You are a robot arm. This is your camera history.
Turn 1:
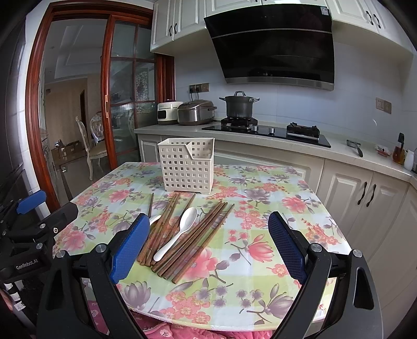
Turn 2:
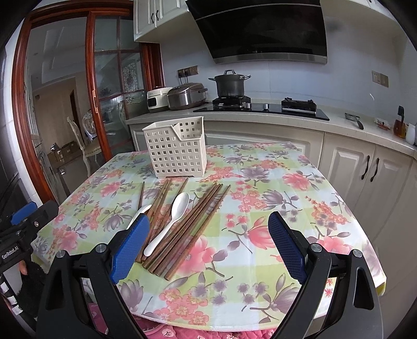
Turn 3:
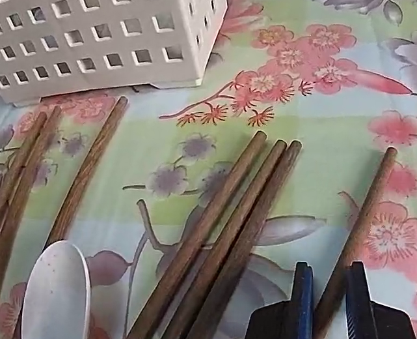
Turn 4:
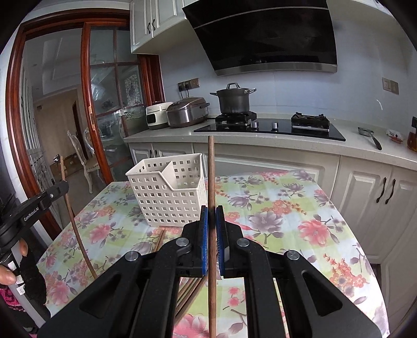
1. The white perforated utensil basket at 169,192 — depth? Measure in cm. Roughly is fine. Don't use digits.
thirty centimetres
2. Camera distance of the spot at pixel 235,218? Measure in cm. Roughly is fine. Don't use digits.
thirty-six centimetres
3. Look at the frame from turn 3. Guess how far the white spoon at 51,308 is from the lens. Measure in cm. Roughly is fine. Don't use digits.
thirteen centimetres
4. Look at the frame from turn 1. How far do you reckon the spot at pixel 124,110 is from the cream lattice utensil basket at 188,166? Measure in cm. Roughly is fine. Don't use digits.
one hundred forty centimetres
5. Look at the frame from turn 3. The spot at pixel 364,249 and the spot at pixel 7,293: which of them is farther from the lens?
the spot at pixel 7,293
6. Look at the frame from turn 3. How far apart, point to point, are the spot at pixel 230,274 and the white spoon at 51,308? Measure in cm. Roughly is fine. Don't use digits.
seven centimetres
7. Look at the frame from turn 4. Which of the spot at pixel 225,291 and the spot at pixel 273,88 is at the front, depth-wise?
the spot at pixel 225,291
